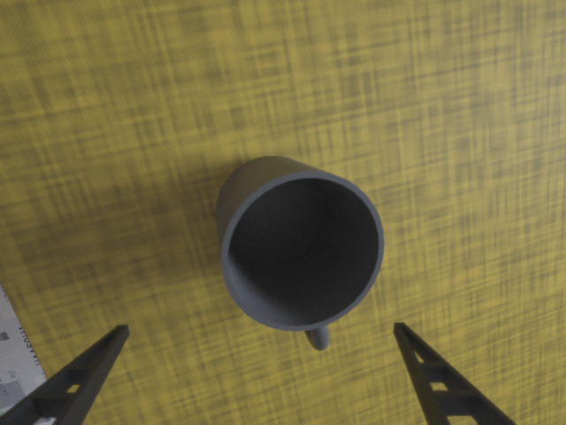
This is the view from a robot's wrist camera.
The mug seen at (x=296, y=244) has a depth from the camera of 24.8 cm.
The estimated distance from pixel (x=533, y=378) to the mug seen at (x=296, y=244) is 30.6 cm.
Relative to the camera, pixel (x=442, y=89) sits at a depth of 24.8 cm.
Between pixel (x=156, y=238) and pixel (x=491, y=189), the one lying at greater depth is pixel (x=491, y=189).
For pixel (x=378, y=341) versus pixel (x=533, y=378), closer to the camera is pixel (x=378, y=341).
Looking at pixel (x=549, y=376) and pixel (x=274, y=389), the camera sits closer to pixel (x=274, y=389).
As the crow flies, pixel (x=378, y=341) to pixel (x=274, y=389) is 9.8 cm.
